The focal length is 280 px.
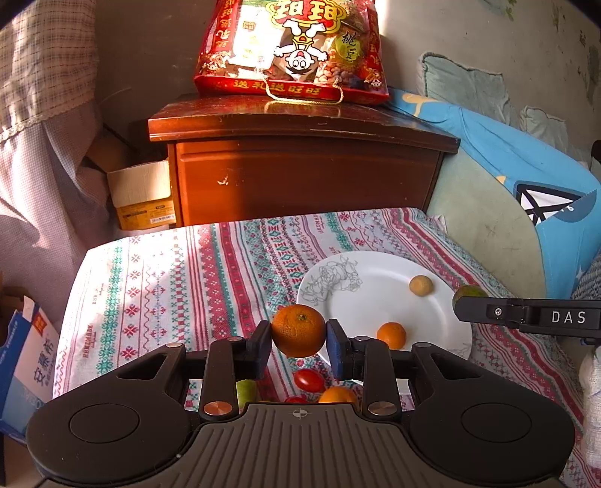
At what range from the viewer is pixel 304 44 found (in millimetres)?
416

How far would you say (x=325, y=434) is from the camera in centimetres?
5.2

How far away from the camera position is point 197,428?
5.2cm

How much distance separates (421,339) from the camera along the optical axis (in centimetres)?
27.2

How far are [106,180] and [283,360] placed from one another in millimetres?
461

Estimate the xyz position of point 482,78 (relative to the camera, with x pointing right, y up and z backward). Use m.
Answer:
(0.607, 0.608, -0.645)

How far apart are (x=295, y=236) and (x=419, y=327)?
0.209 meters

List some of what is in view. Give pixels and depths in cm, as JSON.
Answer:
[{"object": "orange", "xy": [298, 330], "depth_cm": 13.8}]

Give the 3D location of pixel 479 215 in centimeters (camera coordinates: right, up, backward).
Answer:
(29.9, 7.3, -39.8)

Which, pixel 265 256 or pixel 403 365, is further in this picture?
pixel 265 256

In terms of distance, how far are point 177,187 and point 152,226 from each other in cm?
19.6

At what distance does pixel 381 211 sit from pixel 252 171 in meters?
0.226

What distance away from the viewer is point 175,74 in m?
0.550

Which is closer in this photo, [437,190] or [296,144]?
[296,144]

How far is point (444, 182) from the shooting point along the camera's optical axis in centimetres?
46.9

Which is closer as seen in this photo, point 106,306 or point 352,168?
point 106,306

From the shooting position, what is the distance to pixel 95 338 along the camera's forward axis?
8.77 inches

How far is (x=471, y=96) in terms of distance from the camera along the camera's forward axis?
581 mm
